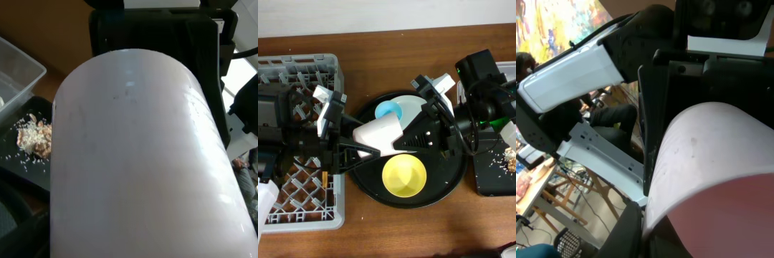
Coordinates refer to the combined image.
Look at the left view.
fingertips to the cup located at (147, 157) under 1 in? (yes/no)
no
